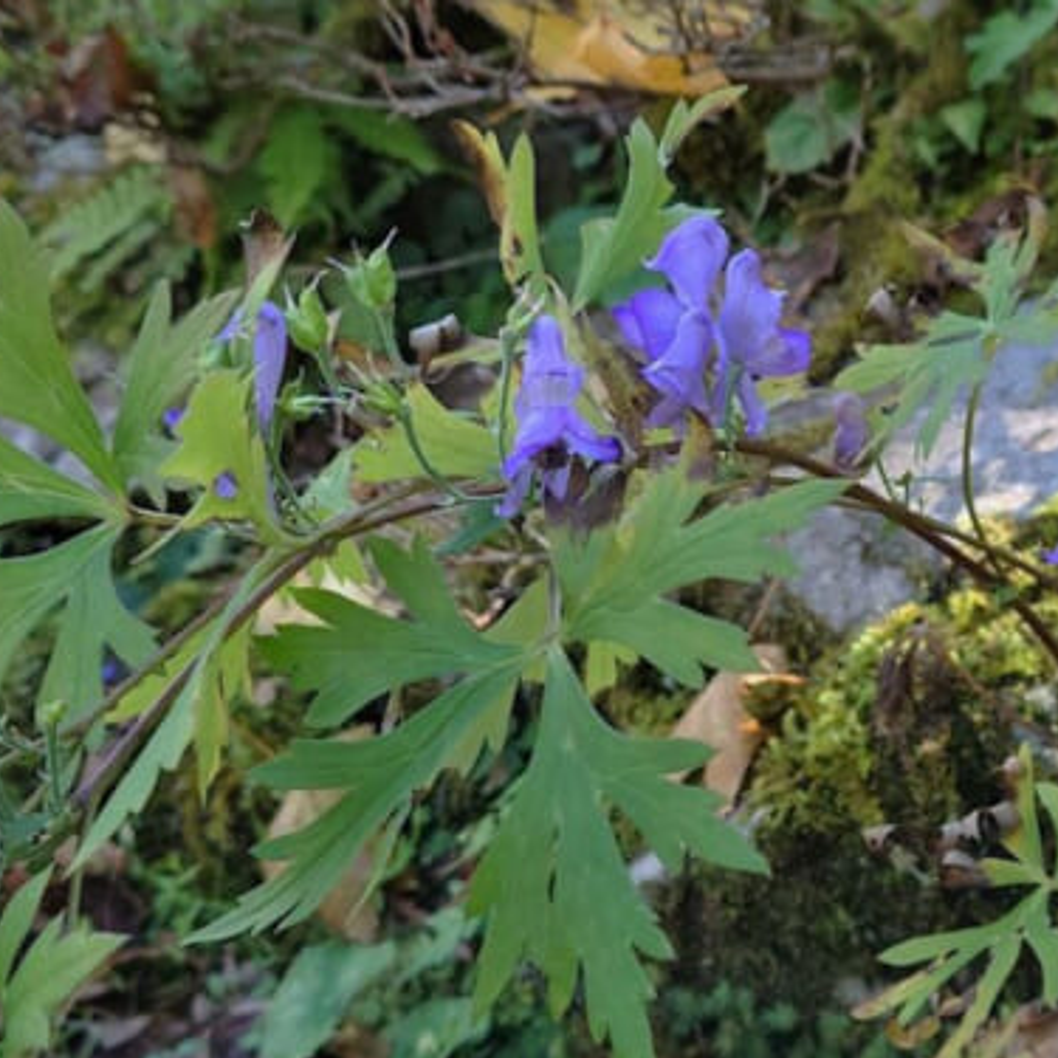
i need the depth for the gray rock near <1011, 469>
Options: 37.4 centimetres | 70.5 centimetres | 132.9 centimetres | 250.4 centimetres
70.5 centimetres
What is the depth value of the palmate green leaf near <582, 864>?
Options: 16.6 centimetres | 25.5 centimetres | 39.2 centimetres | 10.8 centimetres
39.2 centimetres
